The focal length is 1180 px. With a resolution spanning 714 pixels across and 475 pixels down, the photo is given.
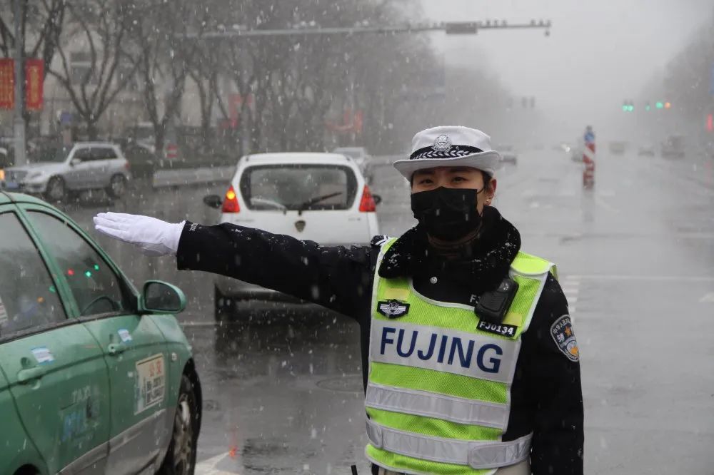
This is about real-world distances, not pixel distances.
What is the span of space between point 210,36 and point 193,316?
32.5 metres

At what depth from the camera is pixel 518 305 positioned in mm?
2795

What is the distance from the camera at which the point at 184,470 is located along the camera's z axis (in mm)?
5398

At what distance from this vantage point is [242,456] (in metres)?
6.61

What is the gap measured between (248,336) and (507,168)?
207ft

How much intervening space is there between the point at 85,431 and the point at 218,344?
6.33 m

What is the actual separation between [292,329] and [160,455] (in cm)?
617

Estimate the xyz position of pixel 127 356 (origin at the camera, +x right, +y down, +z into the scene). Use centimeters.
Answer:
(-87, 45, 447)

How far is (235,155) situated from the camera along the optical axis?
211ft

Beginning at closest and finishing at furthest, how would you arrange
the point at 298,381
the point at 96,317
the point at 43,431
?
the point at 43,431
the point at 96,317
the point at 298,381

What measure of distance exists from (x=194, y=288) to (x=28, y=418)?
1078cm

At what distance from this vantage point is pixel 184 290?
1399 centimetres

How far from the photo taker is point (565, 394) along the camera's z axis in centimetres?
278

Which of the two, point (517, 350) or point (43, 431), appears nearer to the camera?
point (517, 350)

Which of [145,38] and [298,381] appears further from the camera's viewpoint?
[145,38]

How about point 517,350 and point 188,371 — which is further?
point 188,371

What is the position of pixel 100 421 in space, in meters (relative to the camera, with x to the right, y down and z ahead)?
(-0.88, 0.63, 4.07)

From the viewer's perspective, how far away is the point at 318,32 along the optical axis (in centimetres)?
4347

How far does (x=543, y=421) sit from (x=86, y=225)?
22.6 meters

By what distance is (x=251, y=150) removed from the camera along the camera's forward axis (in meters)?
65.9

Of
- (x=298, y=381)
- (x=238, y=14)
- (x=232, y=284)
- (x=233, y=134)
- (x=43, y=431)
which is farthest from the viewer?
(x=233, y=134)

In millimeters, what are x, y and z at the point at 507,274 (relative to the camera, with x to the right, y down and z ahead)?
(360, 88, 2840)

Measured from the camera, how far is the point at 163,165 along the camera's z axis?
154 feet
